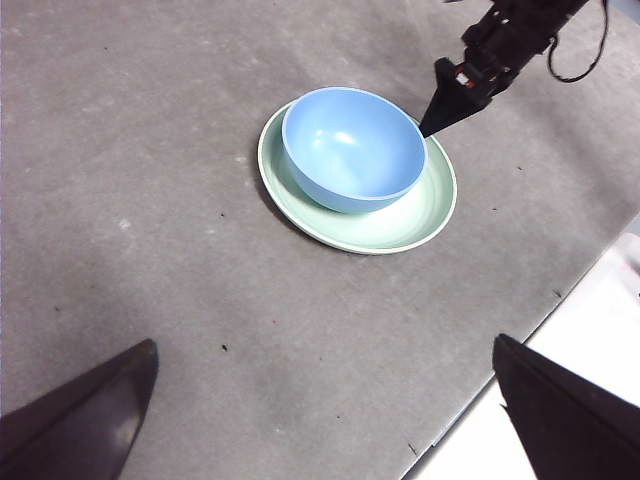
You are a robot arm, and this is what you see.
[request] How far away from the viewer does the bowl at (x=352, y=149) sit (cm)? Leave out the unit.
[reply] 47.2
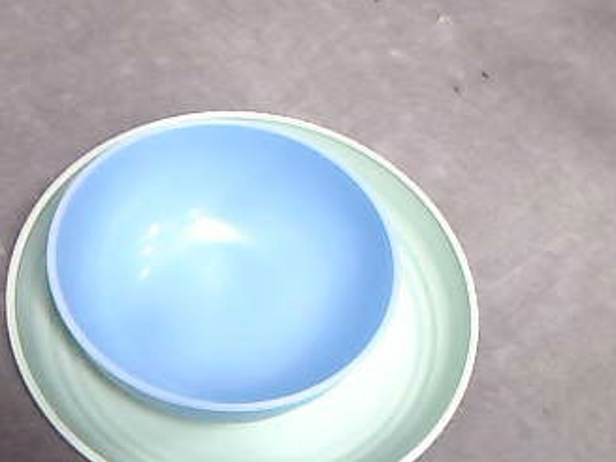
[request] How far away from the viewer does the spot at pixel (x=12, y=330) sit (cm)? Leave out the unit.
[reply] 35.7
